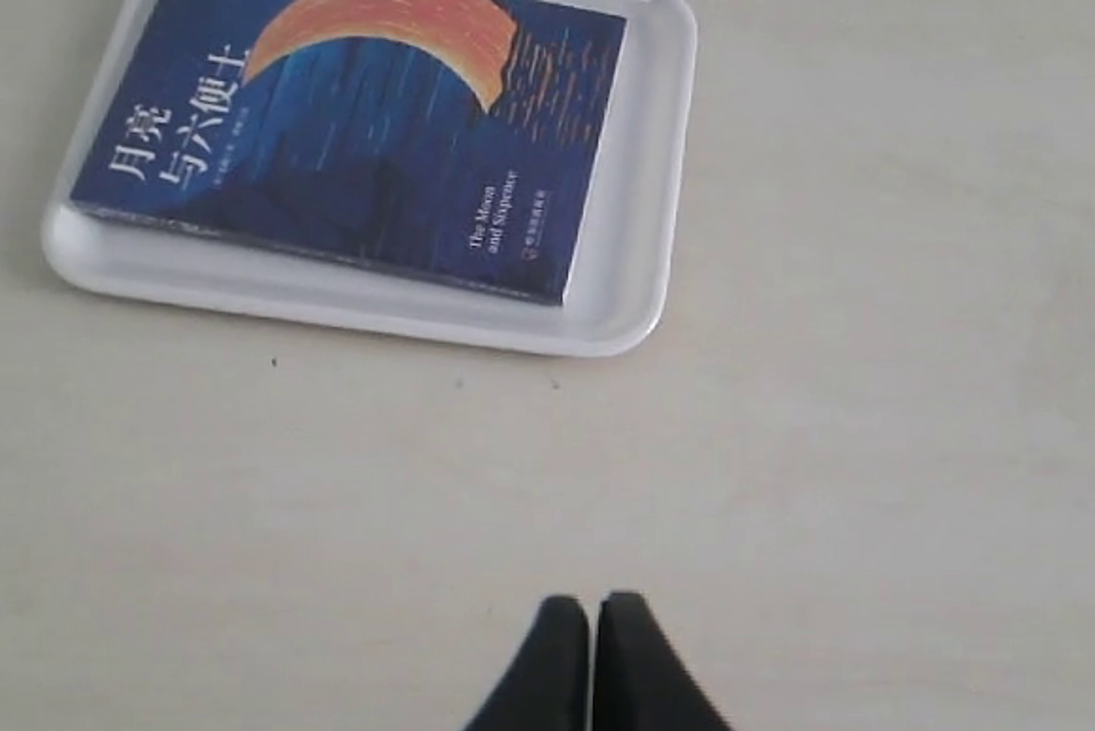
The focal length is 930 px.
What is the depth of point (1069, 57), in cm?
44.2
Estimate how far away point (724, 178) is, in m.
0.416
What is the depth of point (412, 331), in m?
0.379
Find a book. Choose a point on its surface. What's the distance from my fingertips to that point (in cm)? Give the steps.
Where the fingertips would meet: at (597, 663), depth: about 12.0 cm
Book: at (397, 136), depth: about 40.2 cm
Ahead = object depth - fingertip depth = 40.2 - 12.0 = 28.2 cm
Right of the fingertips: about -8.7 cm
Down from the fingertips: about -15.2 cm
Straight-line distance = sqrt(ahead^2 + right^2 + down^2) = sqrt(28.2^2 + (-8.7)^2 + (-15.2)^2) = 33.2 cm
